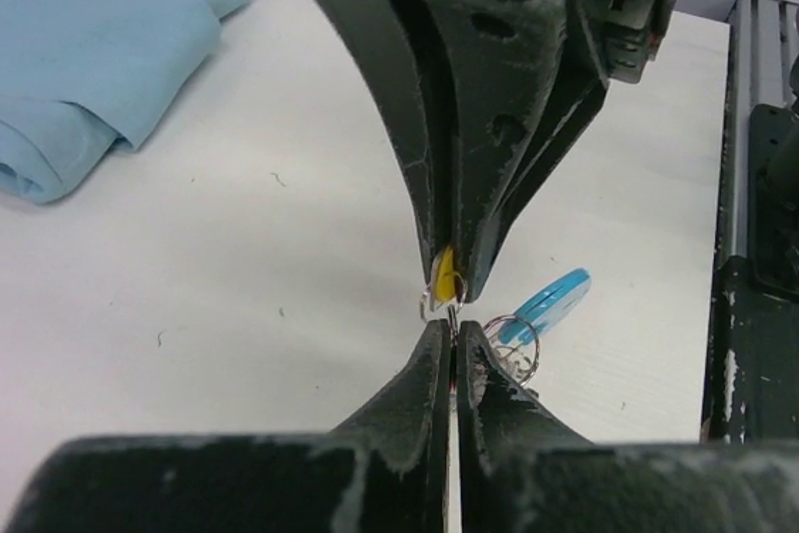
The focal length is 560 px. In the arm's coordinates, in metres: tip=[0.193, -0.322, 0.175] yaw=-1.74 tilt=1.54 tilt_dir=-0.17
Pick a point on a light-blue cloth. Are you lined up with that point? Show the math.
Light-blue cloth: at (105, 34)
Going straight down, the gripper lands at: (454, 332)
Offset right in the picture ≈ -0.255 m
Offset up in the picture ≈ 0.304 m
Picture right, in the arm's axes = (cos(yaw), sin(yaw)) = (cos(-1.74), sin(-1.74)) = (-0.168, -0.986)
Picture up, in the arm's axes = (-sin(yaw), cos(yaw)) = (0.986, -0.168)
Move = offset right * picture right + offset up * picture up = -0.255 * (-0.168, -0.986) + 0.304 * (0.986, -0.168) = (0.343, 0.200) m
New position = tip + move = (0.193, -0.322) + (0.343, 0.200) = (0.536, -0.122) m
Length of the move = sqrt(0.343^2 + 0.200^2) = 0.397 m
Lined up (within 0.02 m)? 0.397 >= 0.02, so no
